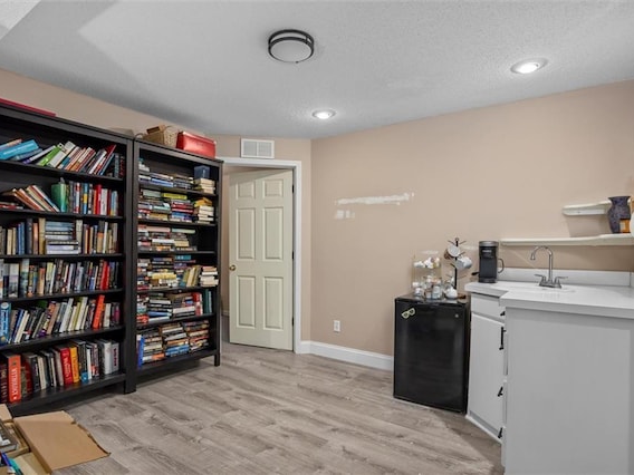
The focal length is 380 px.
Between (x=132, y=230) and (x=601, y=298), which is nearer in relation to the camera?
(x=601, y=298)

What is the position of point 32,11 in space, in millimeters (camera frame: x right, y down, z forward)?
(-1515, -1205, 1957)

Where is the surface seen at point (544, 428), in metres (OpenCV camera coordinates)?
(1.05, 0.89, 1.81)

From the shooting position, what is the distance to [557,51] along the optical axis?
2405 millimetres

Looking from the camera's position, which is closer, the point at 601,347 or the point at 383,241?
the point at 601,347

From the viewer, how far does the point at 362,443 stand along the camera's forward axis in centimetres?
241

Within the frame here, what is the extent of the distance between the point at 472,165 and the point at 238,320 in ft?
10.4

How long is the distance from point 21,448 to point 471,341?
262cm

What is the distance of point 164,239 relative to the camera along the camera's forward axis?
3.50 m

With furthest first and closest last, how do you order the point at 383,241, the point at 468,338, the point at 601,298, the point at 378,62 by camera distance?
the point at 383,241 > the point at 468,338 > the point at 378,62 > the point at 601,298

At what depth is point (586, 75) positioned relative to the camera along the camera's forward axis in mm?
2731

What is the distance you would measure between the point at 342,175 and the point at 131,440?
3.06m

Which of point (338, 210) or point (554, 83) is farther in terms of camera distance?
point (338, 210)

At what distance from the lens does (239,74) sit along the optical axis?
8.87ft

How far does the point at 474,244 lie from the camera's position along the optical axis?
3390 millimetres

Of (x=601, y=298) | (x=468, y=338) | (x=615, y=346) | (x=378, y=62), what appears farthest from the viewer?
(x=468, y=338)

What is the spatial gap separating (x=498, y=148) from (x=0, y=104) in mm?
3672

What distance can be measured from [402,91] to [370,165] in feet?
3.45

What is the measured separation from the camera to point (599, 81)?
2838 mm

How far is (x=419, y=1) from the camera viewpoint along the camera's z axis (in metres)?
1.90

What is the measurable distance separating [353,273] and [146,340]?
83.9 inches

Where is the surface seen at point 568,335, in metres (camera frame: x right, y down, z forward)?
(1.13, 0.44, 1.76)

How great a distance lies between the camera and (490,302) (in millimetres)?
2630
